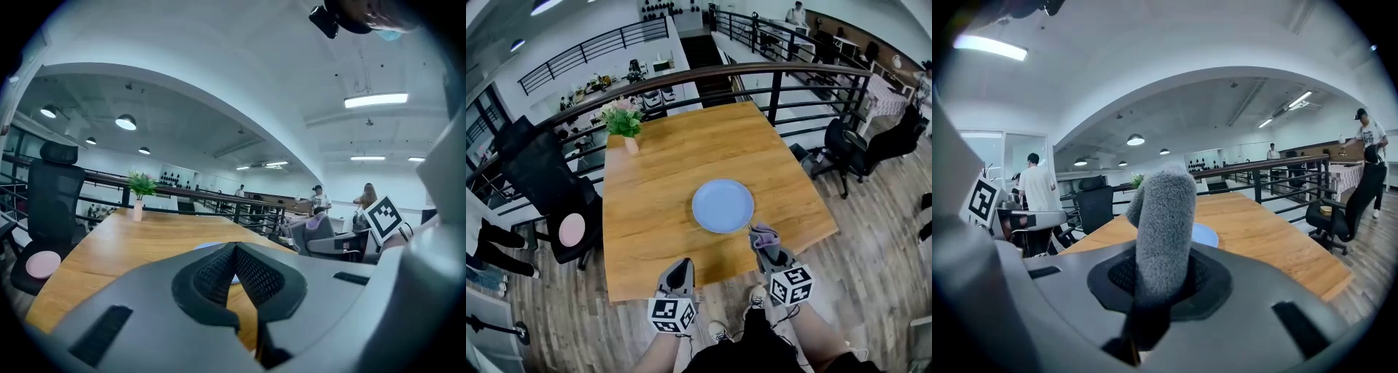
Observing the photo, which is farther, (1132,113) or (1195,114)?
(1195,114)

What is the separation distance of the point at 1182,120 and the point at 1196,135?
4.089 feet

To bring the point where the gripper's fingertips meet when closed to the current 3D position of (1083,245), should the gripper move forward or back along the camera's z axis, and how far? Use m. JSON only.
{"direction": "forward", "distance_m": 0.337}

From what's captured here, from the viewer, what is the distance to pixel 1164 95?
8.706ft

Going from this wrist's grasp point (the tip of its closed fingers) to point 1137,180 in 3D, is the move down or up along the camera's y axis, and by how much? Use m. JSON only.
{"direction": "up", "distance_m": 0.092}

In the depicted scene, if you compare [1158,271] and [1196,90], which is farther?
[1196,90]

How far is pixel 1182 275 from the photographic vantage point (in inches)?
2.71

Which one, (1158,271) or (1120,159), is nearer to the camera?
(1158,271)

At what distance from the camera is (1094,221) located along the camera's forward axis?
122.8 cm

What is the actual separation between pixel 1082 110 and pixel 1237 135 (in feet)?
19.523

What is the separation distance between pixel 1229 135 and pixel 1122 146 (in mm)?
5311

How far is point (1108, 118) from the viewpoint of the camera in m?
3.057

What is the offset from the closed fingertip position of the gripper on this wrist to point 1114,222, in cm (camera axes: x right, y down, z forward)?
(-34.4, 20.9, 61.3)

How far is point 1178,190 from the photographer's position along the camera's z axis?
0.071 metres

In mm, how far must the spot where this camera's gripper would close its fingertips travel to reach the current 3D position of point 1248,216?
579

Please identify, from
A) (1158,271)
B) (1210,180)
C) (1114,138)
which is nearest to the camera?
(1158,271)

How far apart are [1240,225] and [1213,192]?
2.340ft

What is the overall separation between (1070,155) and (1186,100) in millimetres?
5131

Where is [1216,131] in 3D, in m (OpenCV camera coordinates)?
(2.496, -2.584, 4.723)

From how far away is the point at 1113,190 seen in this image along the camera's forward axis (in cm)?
143.9

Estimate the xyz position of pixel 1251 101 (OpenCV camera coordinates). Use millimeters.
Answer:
(3123, -3006, 2768)

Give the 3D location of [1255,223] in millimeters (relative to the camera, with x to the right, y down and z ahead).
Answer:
(409, 173, 397)

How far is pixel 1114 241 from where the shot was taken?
470 millimetres

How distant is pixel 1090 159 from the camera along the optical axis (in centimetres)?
463.9

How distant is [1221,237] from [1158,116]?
4.274 metres

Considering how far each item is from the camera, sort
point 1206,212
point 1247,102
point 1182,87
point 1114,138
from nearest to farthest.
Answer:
point 1206,212 → point 1182,87 → point 1247,102 → point 1114,138

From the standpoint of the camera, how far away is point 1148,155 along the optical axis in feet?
19.023
